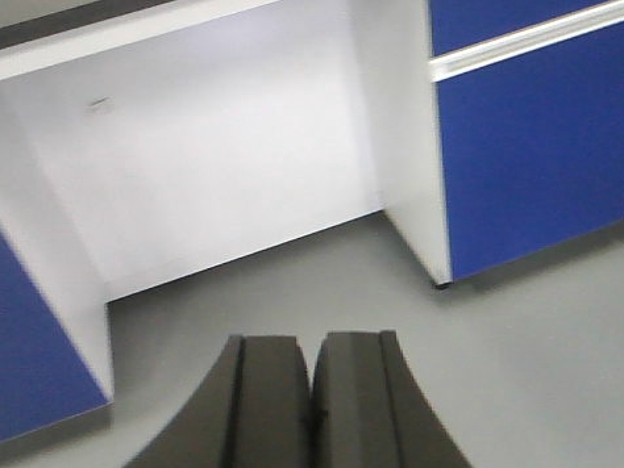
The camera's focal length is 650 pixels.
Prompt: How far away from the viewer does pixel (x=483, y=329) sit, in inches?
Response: 48.6 in

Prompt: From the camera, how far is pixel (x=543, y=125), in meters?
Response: 1.069 m

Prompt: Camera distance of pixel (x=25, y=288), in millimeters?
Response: 975 mm

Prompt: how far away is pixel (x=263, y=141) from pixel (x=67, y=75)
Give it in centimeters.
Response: 38.6 cm

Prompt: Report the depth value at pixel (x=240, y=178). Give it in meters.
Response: 1.352 m

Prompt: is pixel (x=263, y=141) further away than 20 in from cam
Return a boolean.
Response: true

